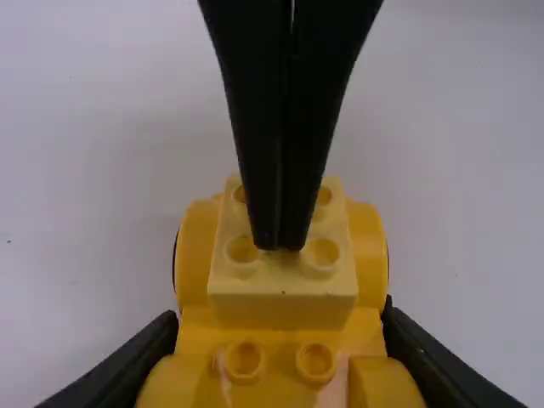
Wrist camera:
The difference in camera distance, point [389, 143] minus point [43, 387], is 0.069 m.
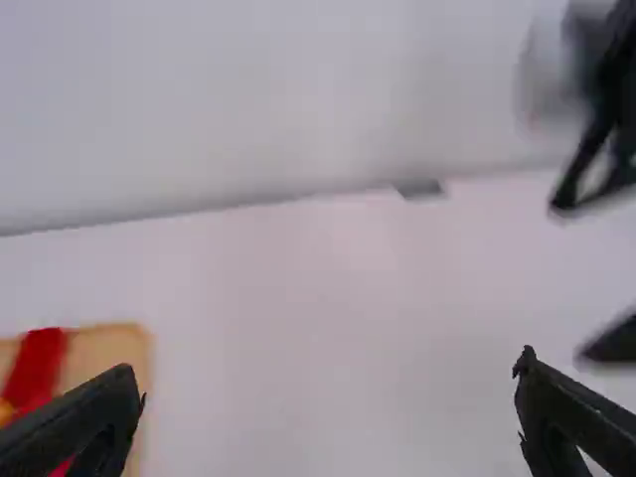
The difference in camera distance, point [187, 343] minus point [132, 377], is 0.290 m.
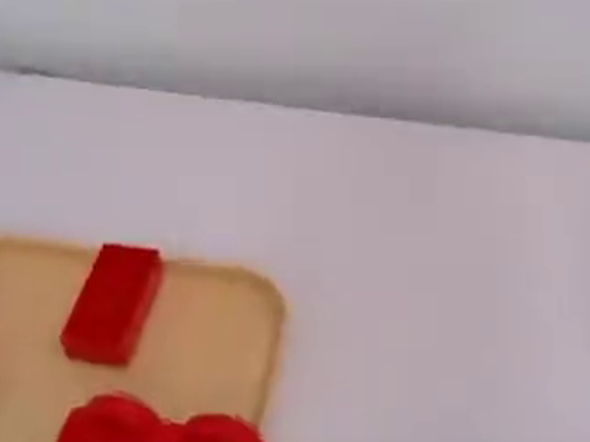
The difference in camera distance, point [522, 53] minus point [64, 379], is 0.121 m.
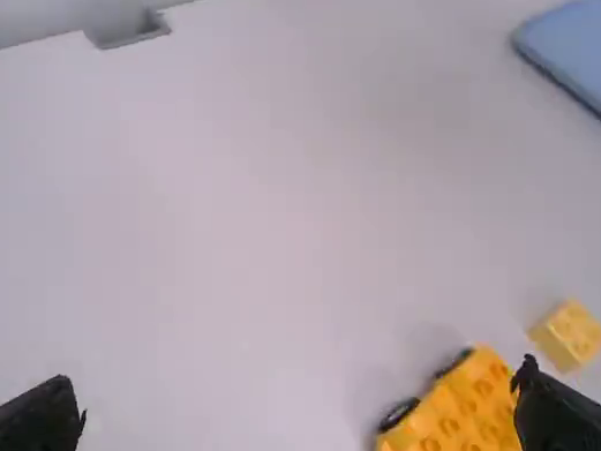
The difference in camera distance, point [366, 358] minus point [414, 434], is 0.043 m.
